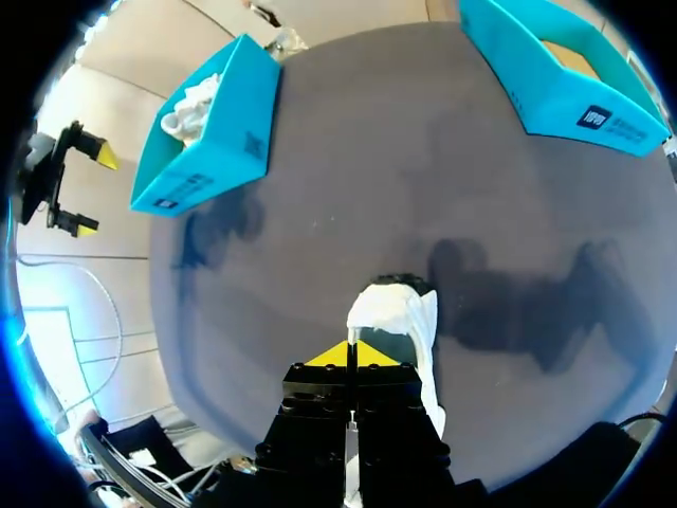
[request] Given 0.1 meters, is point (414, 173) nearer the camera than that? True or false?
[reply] False.
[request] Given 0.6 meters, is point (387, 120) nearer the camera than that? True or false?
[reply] True.
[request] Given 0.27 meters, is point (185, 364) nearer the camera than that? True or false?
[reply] False.
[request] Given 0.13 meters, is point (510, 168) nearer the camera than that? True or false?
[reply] False.
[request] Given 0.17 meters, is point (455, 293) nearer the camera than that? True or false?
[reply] False.
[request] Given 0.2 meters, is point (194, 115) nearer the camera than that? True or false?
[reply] False.
